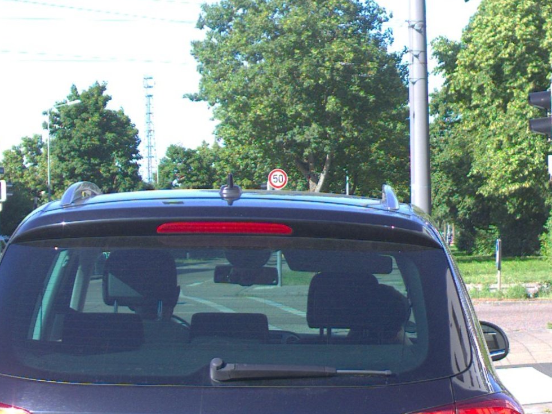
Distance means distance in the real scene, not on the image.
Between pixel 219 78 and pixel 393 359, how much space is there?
64638mm

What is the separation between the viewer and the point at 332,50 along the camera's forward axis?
66.4 m

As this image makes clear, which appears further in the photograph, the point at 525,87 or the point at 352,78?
the point at 352,78

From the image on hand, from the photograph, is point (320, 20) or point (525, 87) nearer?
point (525, 87)

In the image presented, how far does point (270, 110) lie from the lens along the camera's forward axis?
67.2 metres

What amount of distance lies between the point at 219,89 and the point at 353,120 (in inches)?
201

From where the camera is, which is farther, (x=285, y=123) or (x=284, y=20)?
(x=285, y=123)

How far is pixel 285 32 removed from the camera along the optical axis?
67.5 m

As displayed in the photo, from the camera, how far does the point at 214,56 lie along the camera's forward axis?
70484mm

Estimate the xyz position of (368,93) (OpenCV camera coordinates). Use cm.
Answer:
(321, -391, 6705)

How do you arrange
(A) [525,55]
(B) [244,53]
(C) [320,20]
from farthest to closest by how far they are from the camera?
(B) [244,53], (C) [320,20], (A) [525,55]

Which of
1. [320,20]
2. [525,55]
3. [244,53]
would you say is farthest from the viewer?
[244,53]

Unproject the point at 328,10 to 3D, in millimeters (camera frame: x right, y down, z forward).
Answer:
(1813, -6668, 66138)

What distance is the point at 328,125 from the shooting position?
67.9m

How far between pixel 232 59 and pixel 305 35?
4475 mm

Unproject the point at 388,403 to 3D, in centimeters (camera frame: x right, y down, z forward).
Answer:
(28, 48, 477)

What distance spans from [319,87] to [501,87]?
16.5 metres

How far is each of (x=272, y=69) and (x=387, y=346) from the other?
63.4m

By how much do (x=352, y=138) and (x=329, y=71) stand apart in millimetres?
3432

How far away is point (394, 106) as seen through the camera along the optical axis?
6860 centimetres

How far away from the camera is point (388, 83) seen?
6819cm

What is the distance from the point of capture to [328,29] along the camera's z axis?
6646 centimetres

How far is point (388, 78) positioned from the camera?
67.1m
